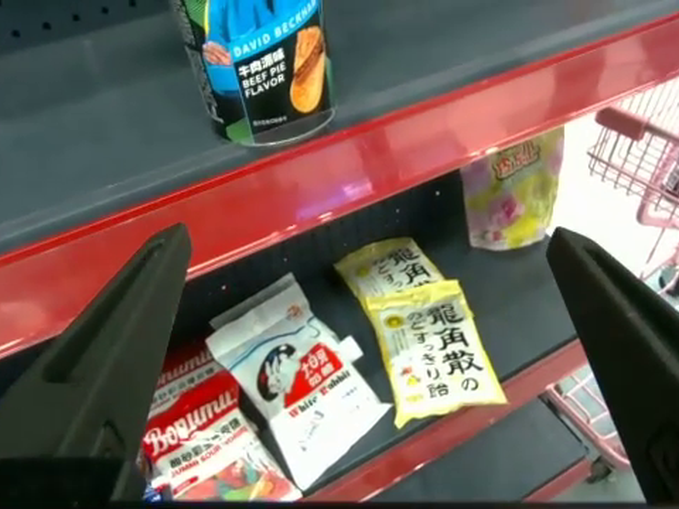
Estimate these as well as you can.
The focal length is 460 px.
The distance between the lens and pixel (330, 75) is 228mm.
From the viewpoint of this photo, pixel (67, 99) is 312mm away.
Seen from the camera, pixel (368, 119) lies at a depth of 239mm.
